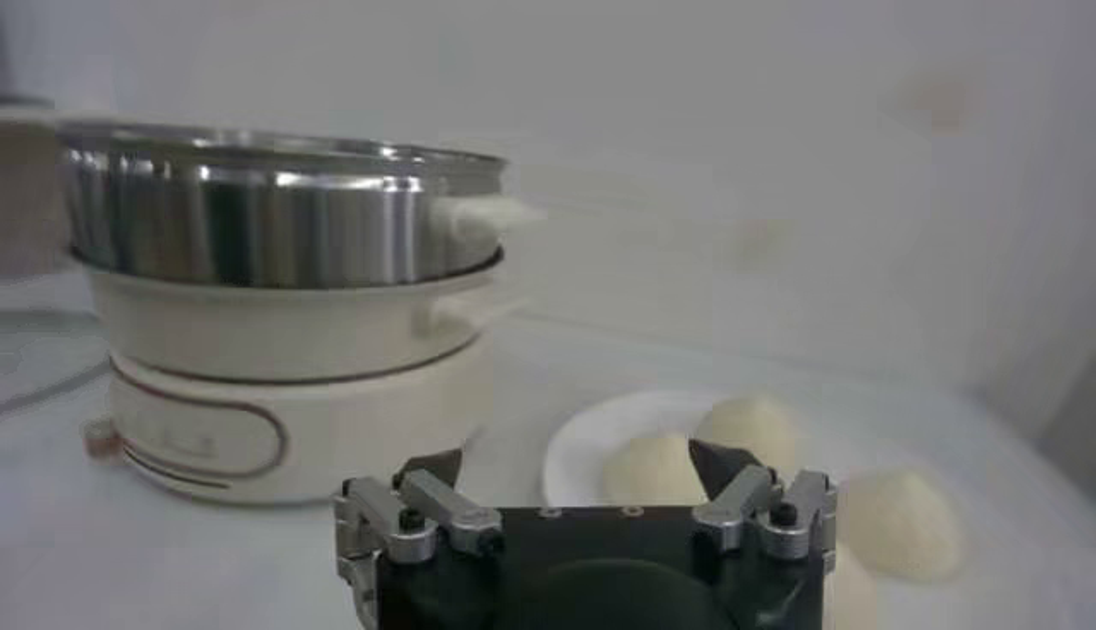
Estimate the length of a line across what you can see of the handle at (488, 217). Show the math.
True span ≈ 2.5 cm
Edge pixels: (488, 196), (488, 238)
Span in pixels = 238 - 196 = 42 px
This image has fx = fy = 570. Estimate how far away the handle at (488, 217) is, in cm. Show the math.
Depth = focal length × true span / span in pixels = 570 × 2.5 / 42 = 33.9 cm
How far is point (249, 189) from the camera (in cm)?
25.8
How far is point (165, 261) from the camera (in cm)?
26.8
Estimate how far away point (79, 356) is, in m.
0.431
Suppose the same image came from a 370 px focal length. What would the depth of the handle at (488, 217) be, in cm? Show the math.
Depth = focal length × true span / span in pixels = 370 × 2.5 / 42 = 22.0 cm
